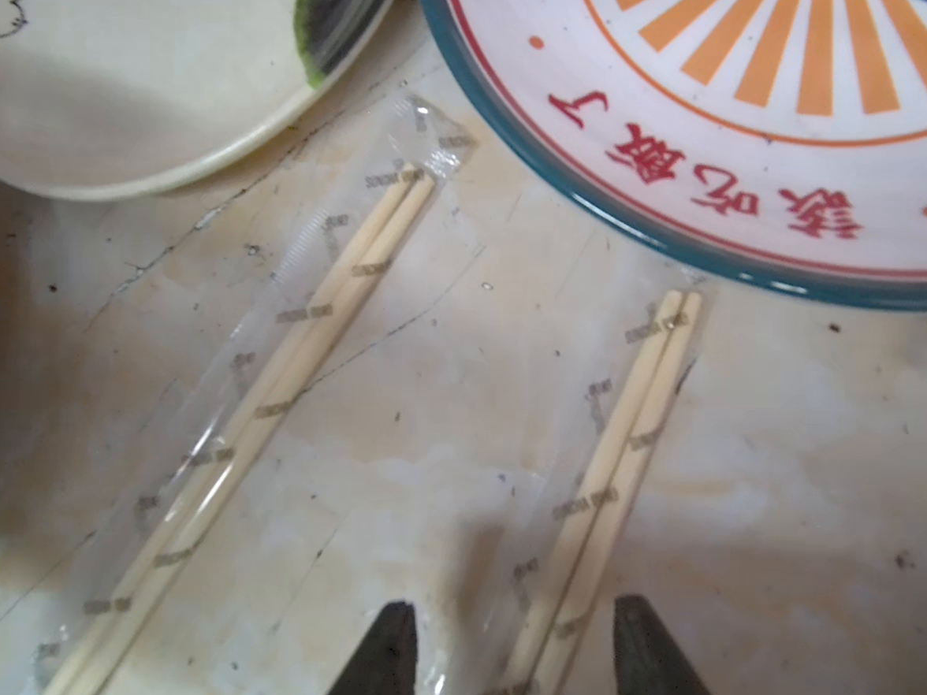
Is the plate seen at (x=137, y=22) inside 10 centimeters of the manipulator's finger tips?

no

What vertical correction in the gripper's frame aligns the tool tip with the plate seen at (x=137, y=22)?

up by 9.8 centimeters

